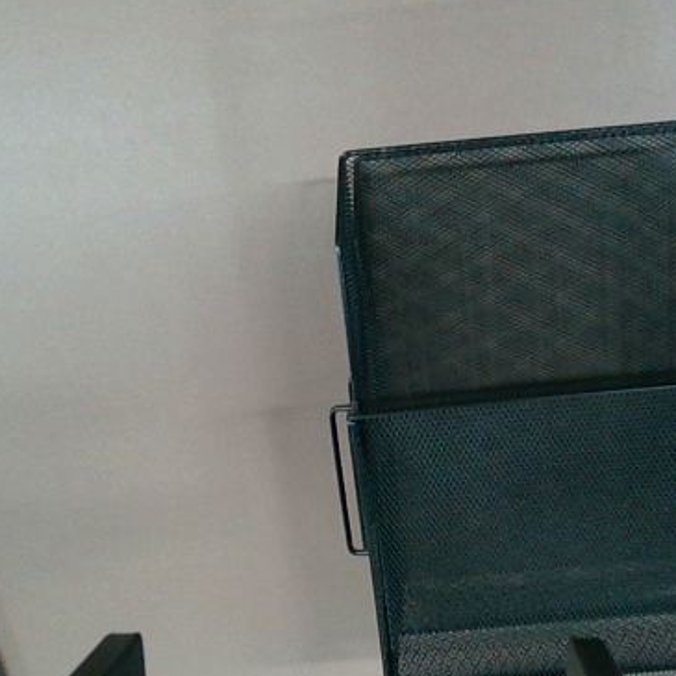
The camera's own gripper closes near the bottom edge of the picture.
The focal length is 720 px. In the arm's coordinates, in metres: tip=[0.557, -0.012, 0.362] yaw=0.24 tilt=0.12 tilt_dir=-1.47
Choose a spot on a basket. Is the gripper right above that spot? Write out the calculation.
Basket: at (593, 245)
Going straight down, the gripper lands at: (391, 415)
Offset right in the picture ≈ 0.136 m
Offset up in the picture ≈ 0.080 m
Picture right, in the arm's axes = (cos(yaw), sin(yaw)) = (cos(0.24), sin(0.24)) = (0.971, 0.238)
Picture up, in the arm's axes = (-sin(yaw), cos(yaw)) = (-0.238, 0.971)
Move = offset right * picture right + offset up * picture up = 0.136 * (0.971, 0.238) + 0.080 * (-0.238, 0.971) = (0.113, 0.110) m
Goal = tip + move = (0.557, -0.012) + (0.113, 0.110) = (0.670, 0.098) m
Distance to move = sqrt(0.113^2 + 0.110^2) = 0.158 m
Lined up (within 0.02 m)? 0.158 >= 0.02, so no
